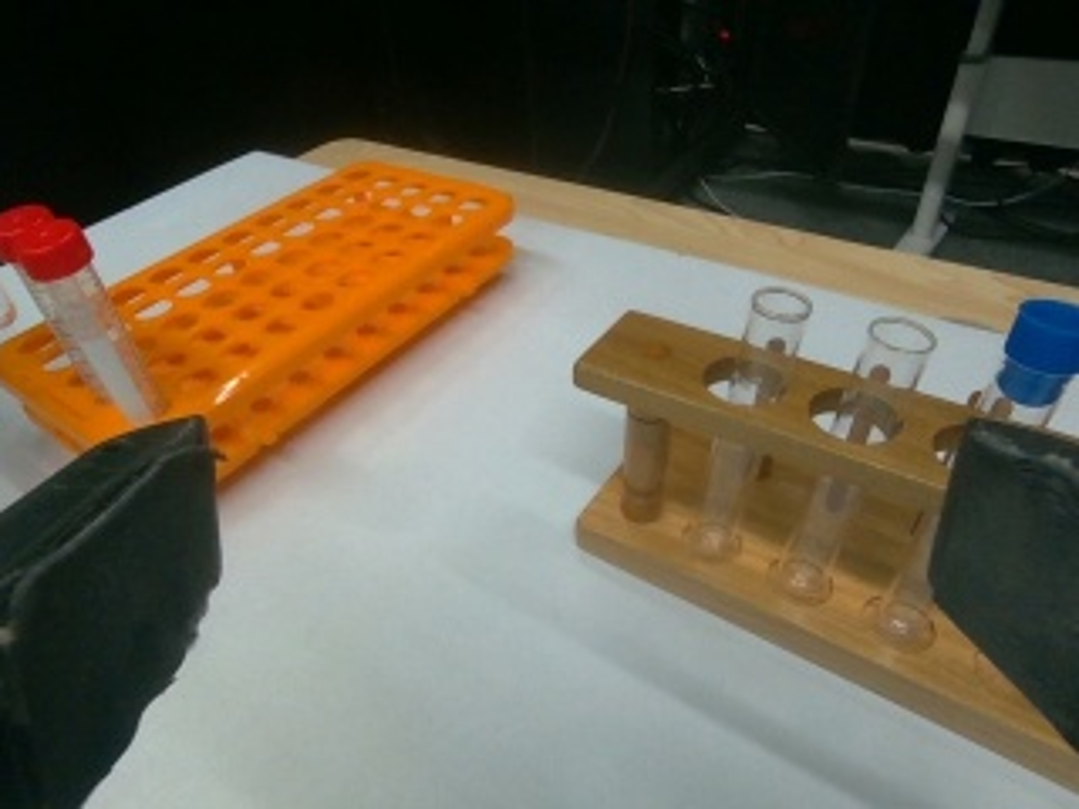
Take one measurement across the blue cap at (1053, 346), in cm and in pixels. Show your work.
True size ≈ 1.6 cm
Opposite edges: (1045, 372), (1067, 305)
Size in pixels = √((1067 - 1045)² + (372 - 305)²) = 71 px
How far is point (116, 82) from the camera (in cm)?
112.8
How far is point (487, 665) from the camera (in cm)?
23.6
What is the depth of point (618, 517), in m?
0.26
